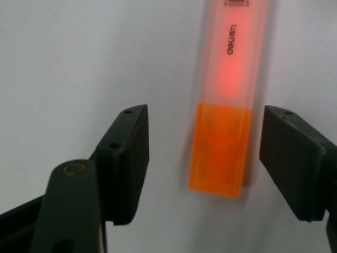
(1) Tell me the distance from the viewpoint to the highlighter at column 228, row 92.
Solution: 109 millimeters
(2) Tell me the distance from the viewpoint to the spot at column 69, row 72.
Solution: 149 millimeters
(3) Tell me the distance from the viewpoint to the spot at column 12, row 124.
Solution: 164 millimeters
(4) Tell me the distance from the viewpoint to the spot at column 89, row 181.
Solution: 67 millimeters
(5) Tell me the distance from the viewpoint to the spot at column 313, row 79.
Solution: 109 millimeters
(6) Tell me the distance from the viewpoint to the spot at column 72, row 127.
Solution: 150 millimeters
